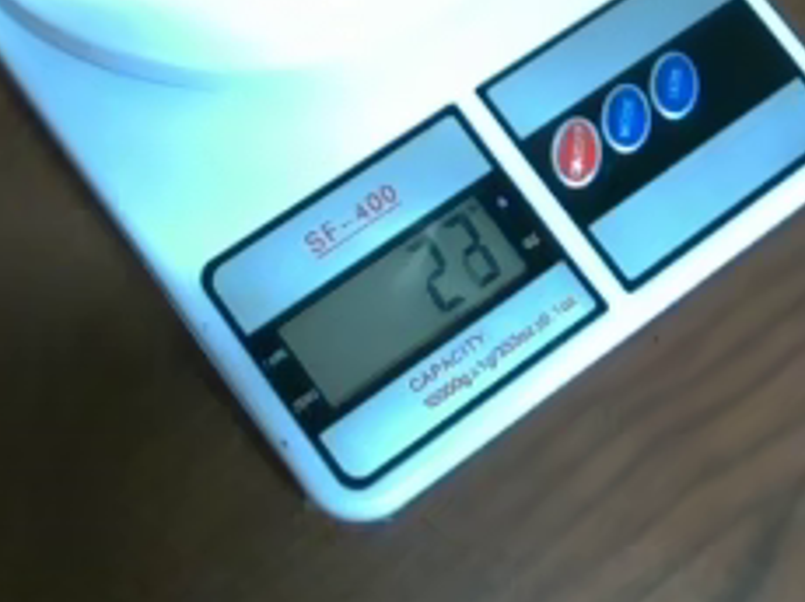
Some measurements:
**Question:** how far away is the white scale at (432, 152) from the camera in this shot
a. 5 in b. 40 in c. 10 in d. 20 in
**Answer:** c

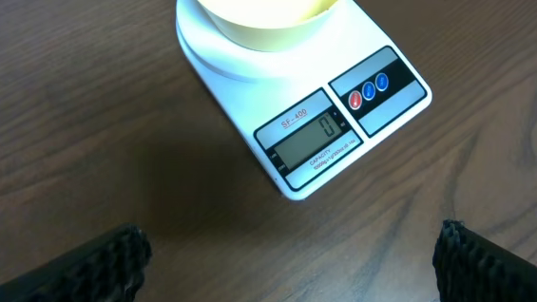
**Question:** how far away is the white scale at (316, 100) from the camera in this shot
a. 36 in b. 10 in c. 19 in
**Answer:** b

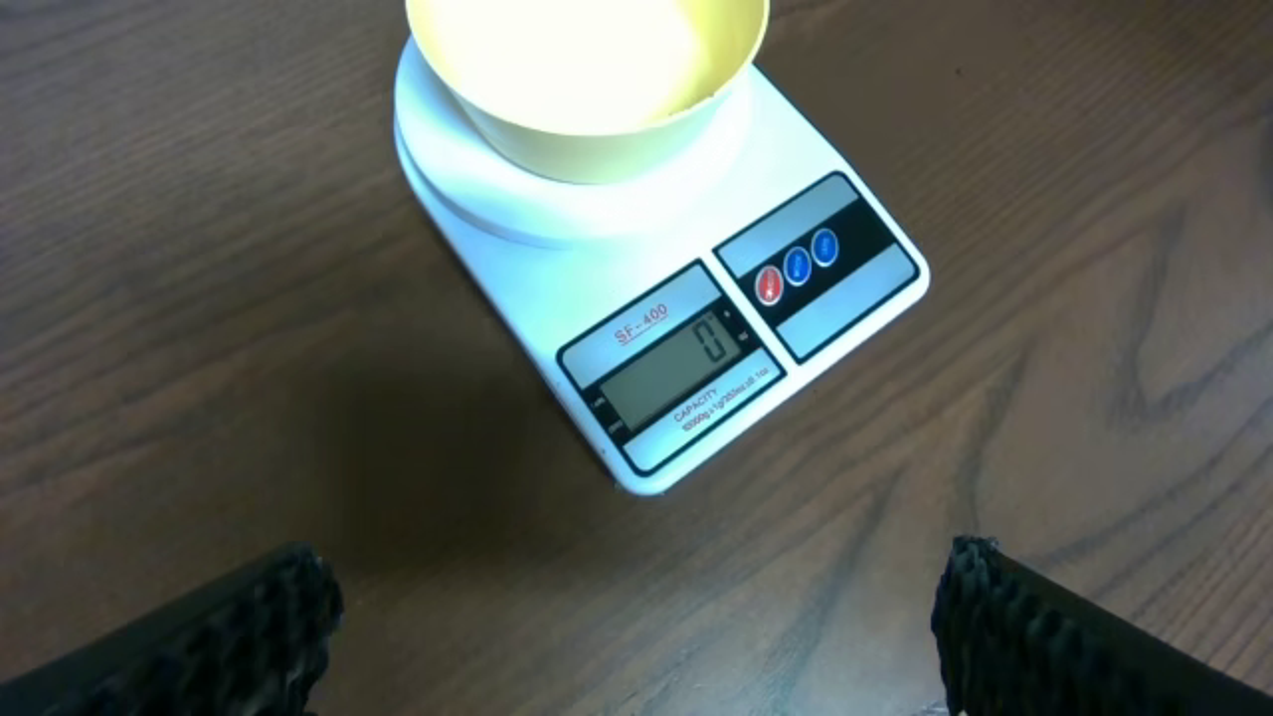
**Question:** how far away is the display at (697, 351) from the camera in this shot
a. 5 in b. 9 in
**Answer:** b

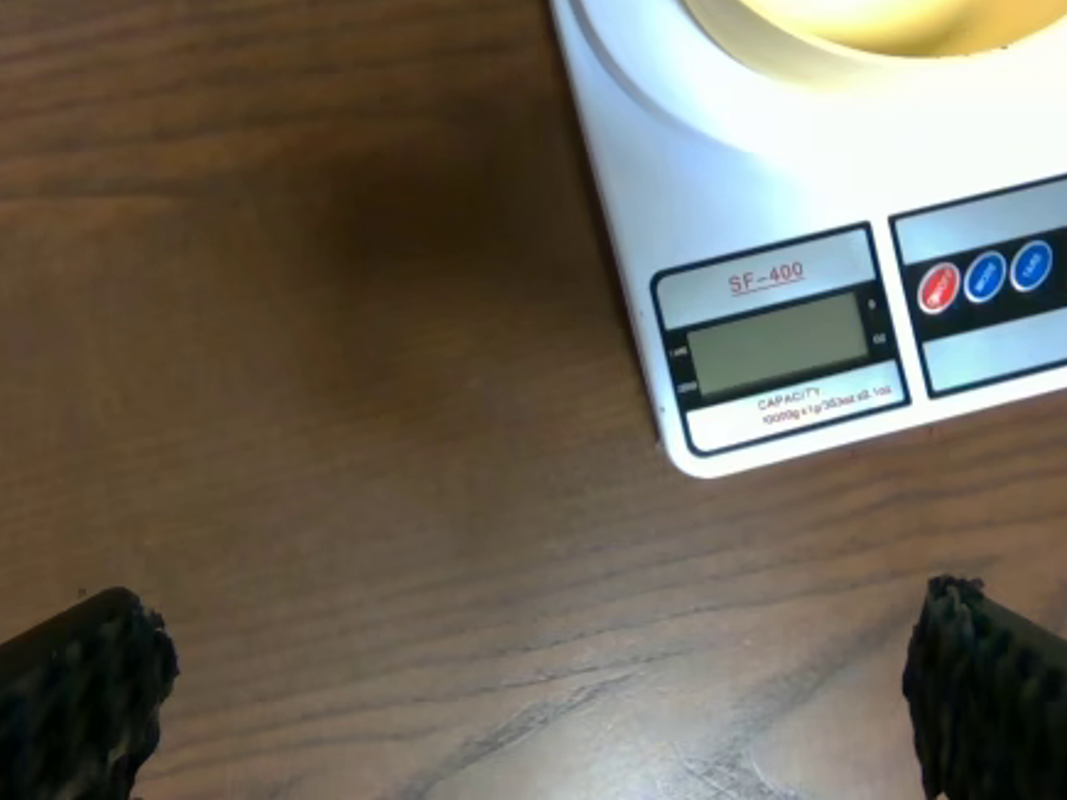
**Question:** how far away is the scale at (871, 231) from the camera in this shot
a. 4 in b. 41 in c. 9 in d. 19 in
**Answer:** c

